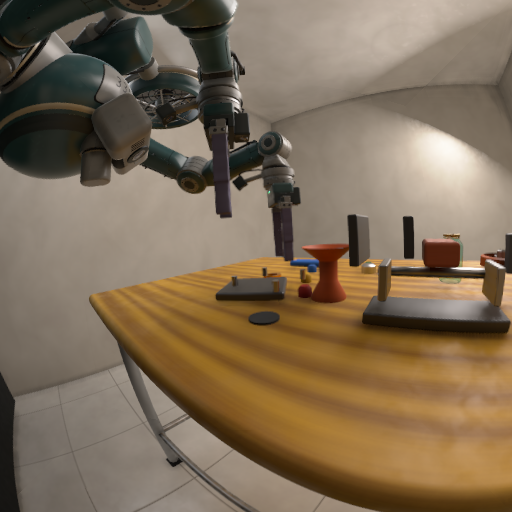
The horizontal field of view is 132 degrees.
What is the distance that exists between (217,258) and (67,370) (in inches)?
66.44

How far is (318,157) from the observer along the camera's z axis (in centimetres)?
248.1

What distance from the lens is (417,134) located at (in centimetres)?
167.2

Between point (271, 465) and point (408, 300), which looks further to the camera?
point (408, 300)

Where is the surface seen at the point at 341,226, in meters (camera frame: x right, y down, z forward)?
(0.998, -0.344, 2.442)

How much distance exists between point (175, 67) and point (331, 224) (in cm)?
242.7

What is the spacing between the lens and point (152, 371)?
20.3 cm

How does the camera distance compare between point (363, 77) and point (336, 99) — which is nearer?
point (363, 77)

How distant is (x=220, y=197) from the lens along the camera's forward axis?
0.247 metres

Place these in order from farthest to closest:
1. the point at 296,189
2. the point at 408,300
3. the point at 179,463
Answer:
the point at 179,463 → the point at 296,189 → the point at 408,300

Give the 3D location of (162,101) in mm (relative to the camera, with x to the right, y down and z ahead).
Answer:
(-239, -394, 435)

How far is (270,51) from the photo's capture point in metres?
1.327

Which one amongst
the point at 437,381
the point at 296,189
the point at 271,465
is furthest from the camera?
the point at 296,189

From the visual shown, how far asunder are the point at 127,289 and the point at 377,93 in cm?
296.4

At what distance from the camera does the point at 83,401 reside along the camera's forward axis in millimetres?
868

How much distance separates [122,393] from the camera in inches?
40.79

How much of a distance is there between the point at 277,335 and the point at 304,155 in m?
2.770

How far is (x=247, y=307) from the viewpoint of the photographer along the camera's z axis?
392 millimetres

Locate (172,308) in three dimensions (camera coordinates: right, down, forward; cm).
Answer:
(-16.3, 10.2, 40.4)

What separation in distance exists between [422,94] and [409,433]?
2938 millimetres

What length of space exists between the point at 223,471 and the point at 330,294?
34.10 inches

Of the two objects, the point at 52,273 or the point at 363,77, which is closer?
the point at 52,273

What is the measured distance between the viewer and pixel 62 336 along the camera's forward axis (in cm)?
103.4
